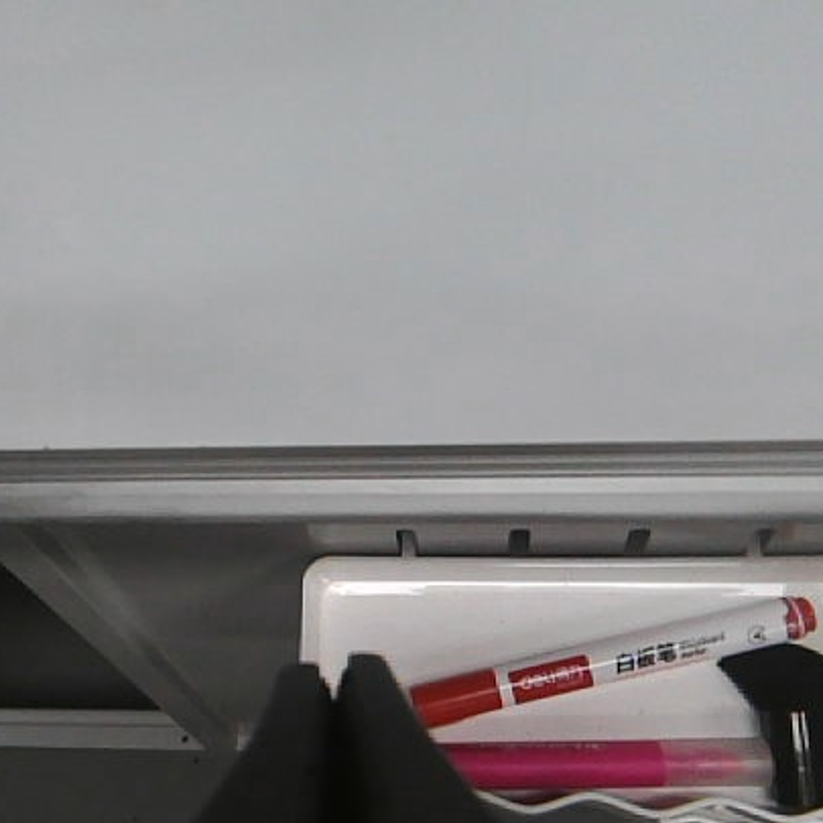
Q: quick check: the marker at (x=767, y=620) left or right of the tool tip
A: From what I can see, right.
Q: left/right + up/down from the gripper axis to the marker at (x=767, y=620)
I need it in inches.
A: You'd move 6.0 in right and 4.0 in down.
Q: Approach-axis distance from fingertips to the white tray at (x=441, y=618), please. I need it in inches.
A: I'd say 9.0 in.
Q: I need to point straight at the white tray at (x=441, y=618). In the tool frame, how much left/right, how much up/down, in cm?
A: Move 4.1 cm right and 11.3 cm down.
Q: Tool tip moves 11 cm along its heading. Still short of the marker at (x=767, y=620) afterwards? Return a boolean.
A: True
